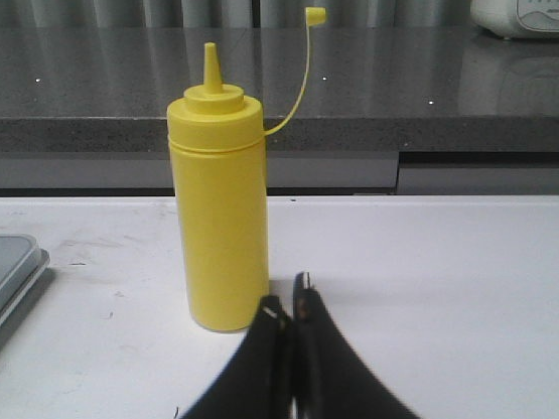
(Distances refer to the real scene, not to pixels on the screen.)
As the crow flies, the spot at pixel (387, 5) to the spot at pixel (197, 407) is 1181 millimetres.
Of the spot at pixel (387, 5) and the spot at pixel (179, 185), the camera is farther from the spot at pixel (387, 5).
Between the spot at pixel (431, 399) and the spot at pixel (31, 126), the one closer to the camera is the spot at pixel (431, 399).
Comparing the spot at pixel (522, 130) and the spot at pixel (197, 407), the smaller distance from the camera belongs to the spot at pixel (197, 407).
Measured from the camera, the spot at pixel (449, 179) is 556 millimetres away.
The real-world distance between the spot at pixel (522, 130) and the spot at pixel (449, 179) is approximately 88 millimetres.
As the crow flies, the spot at pixel (431, 399) to the spot at pixel (31, 126) is 466 millimetres.
